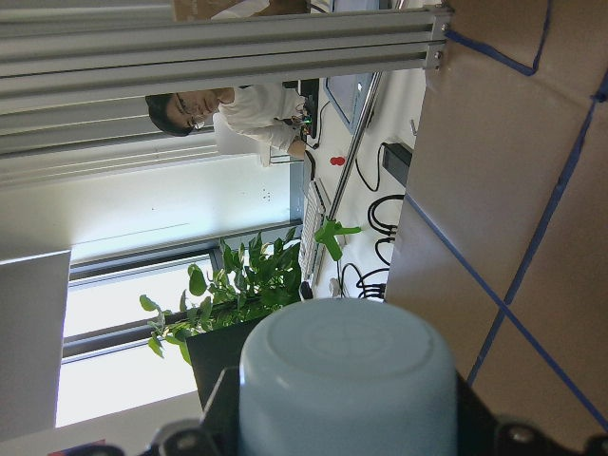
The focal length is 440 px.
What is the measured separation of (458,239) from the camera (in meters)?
0.575

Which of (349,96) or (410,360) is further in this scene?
(349,96)

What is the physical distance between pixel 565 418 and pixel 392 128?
54.8cm

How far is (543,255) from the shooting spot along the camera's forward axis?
440mm

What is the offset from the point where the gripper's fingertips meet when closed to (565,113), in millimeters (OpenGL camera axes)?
(216, 158, -227)

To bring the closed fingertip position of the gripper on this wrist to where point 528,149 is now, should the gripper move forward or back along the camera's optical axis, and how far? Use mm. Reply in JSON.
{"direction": "forward", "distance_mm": 274}

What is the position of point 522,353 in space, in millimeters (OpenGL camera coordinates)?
(244, -142, -499)

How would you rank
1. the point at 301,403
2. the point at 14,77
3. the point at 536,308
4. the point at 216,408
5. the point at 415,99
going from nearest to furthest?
the point at 301,403, the point at 216,408, the point at 14,77, the point at 536,308, the point at 415,99

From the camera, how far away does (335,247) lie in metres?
1.086

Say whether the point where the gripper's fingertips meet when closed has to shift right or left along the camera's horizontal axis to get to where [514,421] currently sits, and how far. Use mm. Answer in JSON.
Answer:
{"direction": "right", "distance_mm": 41}

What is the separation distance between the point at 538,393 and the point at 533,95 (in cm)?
31.9

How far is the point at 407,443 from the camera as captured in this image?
0.323 feet

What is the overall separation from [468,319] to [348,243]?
1.977 feet

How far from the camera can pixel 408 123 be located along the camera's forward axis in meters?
0.780

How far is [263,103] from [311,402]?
5.214 feet

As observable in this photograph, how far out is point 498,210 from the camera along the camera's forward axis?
492 millimetres

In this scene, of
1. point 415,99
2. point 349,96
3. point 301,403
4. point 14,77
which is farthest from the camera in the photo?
point 349,96

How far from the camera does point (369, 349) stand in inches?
4.42

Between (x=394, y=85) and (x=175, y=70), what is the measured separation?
1.565ft

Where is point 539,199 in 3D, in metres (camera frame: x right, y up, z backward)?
(0.229, 0.029, -0.434)

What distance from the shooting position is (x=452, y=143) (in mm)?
548

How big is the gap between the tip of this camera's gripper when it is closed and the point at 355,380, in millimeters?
64

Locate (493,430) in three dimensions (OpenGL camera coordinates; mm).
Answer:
(47, -51, -111)

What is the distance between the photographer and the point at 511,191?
467 mm

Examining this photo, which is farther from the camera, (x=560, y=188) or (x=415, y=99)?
(x=415, y=99)

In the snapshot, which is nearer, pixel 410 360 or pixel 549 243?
pixel 410 360

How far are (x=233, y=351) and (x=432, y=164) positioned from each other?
0.678 meters
